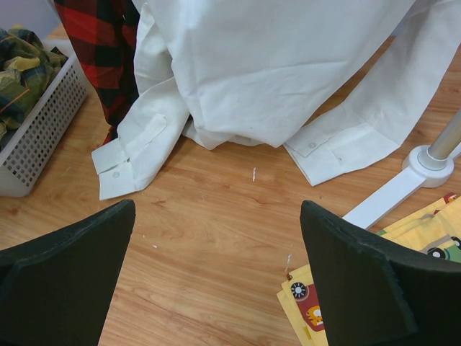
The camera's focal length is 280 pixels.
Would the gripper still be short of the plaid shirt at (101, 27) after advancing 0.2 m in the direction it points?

Yep.

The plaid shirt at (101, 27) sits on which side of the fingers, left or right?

Left.

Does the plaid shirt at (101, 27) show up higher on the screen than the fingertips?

Yep.

